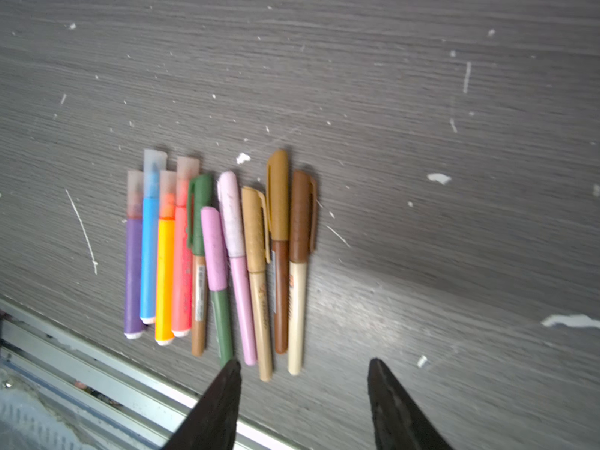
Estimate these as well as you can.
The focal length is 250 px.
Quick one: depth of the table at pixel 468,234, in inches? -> Roughly 6.0 in.
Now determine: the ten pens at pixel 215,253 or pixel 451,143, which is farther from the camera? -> It would be the ten pens at pixel 215,253.
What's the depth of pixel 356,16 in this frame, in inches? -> Its depth is about 6.4 in.
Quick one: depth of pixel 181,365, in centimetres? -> 22.5 cm or so.
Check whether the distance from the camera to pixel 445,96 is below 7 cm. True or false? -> false
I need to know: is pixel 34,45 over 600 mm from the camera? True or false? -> false
